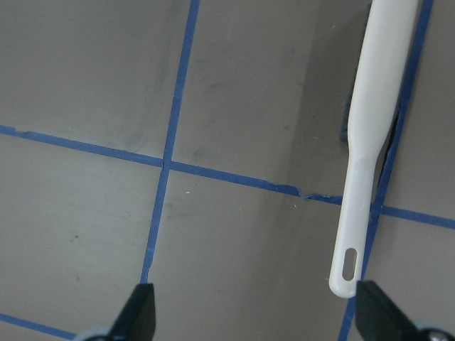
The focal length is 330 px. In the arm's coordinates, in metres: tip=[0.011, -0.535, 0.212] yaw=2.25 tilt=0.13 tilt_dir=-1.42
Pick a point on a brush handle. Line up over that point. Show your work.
Brush handle: at (392, 17)
Spot straight below the gripper: (261, 216)
Gap right in the image ≈ 0.119 m
Gap up in the image ≈ 0.187 m
Image right, in the arm's axes = (cos(yaw), sin(yaw)) = (cos(2.25), sin(2.25)) = (-0.628, 0.778)
Image up, in the arm's axes = (-sin(yaw), cos(yaw)) = (-0.778, -0.628)
Move = gap right × image right + gap up × image up = 0.119 × (-0.628, 0.778) + 0.187 × (-0.778, -0.628) = (-0.220, -0.025) m
Target = tip + move = (0.011, -0.535) + (-0.220, -0.025) = (-0.209, -0.560) m
Distance to move = √((-0.220)² + (-0.025)²) = 0.221 m
Lined up before moving (within 0.02 m)? 0.221 ≥ 0.02, so no
